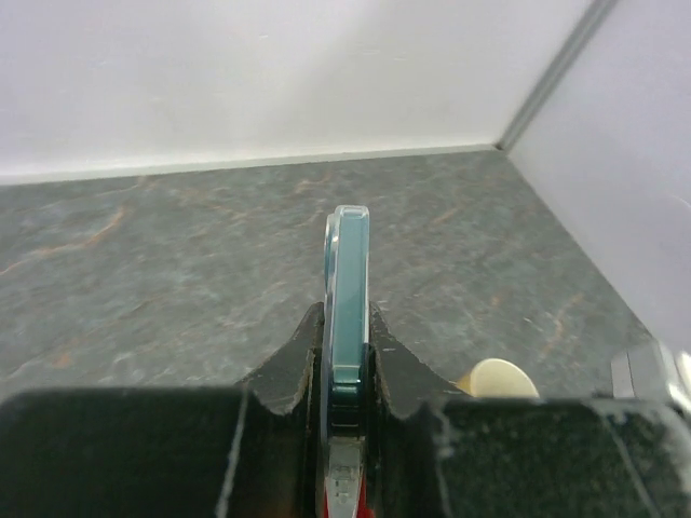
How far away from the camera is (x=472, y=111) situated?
85.1cm

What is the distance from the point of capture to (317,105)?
0.686 meters

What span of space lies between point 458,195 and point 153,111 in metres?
0.525

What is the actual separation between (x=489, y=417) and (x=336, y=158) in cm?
75.4

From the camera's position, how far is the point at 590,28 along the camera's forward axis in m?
0.752

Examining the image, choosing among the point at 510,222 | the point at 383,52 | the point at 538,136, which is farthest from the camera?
the point at 538,136

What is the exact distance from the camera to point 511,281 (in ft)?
2.282

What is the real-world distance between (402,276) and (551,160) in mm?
473

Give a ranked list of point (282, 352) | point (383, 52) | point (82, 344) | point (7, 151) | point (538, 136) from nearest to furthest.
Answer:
point (282, 352) → point (82, 344) → point (7, 151) → point (383, 52) → point (538, 136)

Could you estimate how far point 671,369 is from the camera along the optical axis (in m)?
0.170

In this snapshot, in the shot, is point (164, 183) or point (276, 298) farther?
point (164, 183)

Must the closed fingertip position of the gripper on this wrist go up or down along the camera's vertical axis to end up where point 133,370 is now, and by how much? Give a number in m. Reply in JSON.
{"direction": "down", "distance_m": 0.100}

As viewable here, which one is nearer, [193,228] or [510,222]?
[193,228]

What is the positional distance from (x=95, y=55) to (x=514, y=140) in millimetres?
803

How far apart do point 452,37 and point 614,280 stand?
519 millimetres

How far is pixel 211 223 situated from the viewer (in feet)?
1.957

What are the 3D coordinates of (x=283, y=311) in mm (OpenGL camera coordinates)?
(-88, -66, -548)

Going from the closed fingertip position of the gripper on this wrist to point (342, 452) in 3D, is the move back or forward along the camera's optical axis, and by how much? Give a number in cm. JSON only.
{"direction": "back", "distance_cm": 4.9}

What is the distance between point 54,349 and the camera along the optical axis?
1.459 ft

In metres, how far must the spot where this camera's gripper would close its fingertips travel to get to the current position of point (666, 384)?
0.129

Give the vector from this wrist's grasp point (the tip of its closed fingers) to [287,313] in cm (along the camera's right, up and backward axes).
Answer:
(-8.1, -5.0, -39.8)

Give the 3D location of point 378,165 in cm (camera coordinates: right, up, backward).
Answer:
(4.9, 17.4, -77.8)

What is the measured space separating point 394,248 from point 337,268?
0.557 metres

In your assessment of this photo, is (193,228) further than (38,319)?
Yes

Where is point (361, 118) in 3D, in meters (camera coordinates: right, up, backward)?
(0.017, 0.251, -0.744)

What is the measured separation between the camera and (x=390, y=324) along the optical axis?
0.580 m

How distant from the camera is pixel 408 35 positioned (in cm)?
65.1
